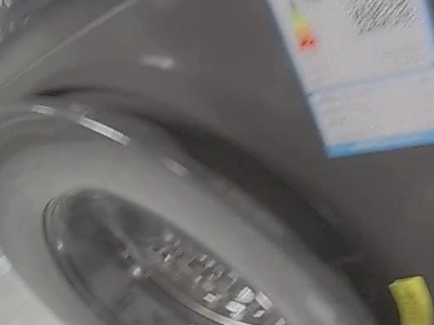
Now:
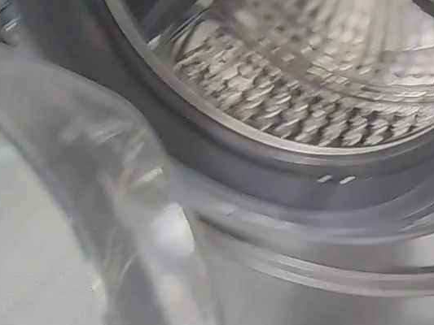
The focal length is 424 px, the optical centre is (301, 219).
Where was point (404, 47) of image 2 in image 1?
hidden
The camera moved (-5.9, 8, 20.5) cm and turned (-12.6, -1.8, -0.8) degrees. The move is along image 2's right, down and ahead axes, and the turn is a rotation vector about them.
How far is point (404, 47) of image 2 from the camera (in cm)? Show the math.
In image 1: hidden, so can't triangulate
Depth ≈ 44.6 cm
